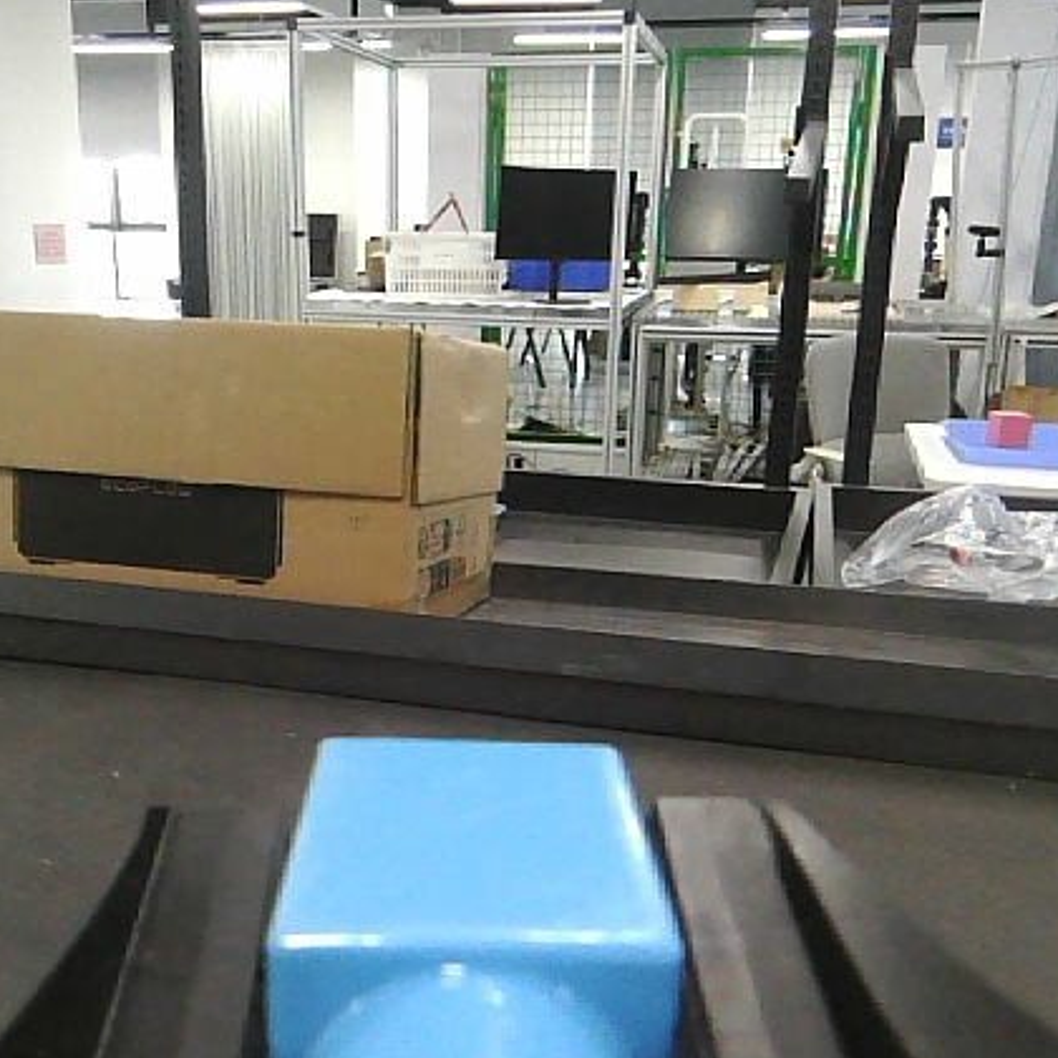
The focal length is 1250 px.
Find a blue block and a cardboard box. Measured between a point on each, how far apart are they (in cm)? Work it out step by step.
Blue block: pixel (477, 913), depth ≈ 8.7 cm
Cardboard box: pixel (197, 462), depth ≈ 99.7 cm
Gap in the image plane ≈ 22.9 cm
Depth gap = 99.7 - 8.7 = 91.0 cm
Distance = √(gap in the image plane² + depth gap²) = √(22.9² + 91.0²) = 93.8 cm
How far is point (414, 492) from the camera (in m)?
0.965
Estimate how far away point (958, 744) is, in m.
0.860
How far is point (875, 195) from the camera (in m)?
1.609
